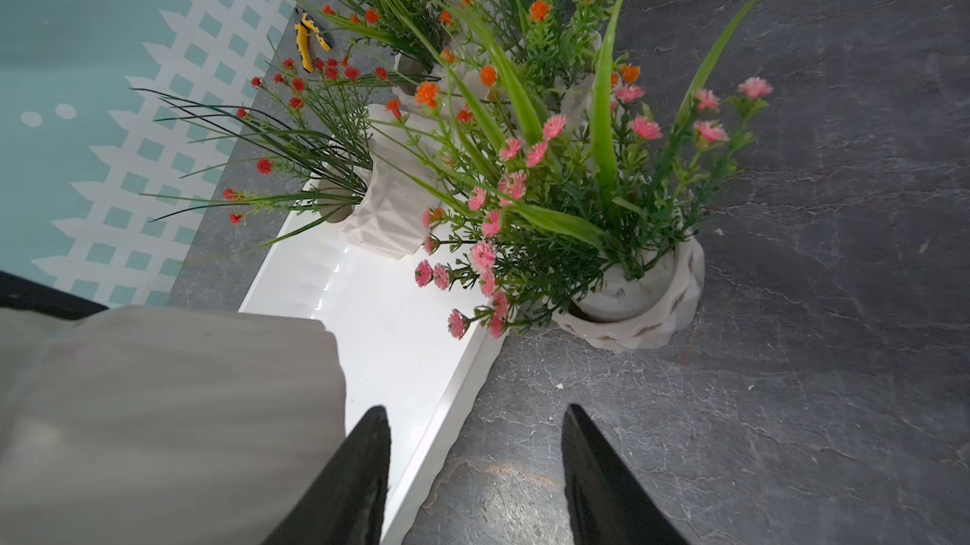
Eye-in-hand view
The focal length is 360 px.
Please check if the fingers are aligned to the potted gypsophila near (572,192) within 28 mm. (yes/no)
no

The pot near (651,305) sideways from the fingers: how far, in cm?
right: 8.4 cm

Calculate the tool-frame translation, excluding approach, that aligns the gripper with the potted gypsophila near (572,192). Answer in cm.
right: 3.6 cm, then up: 3.8 cm

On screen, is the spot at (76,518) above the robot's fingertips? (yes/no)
no

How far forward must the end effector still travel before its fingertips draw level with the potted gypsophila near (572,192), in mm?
69 mm

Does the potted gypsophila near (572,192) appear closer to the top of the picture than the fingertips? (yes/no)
yes

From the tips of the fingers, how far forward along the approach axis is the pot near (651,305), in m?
0.081 m

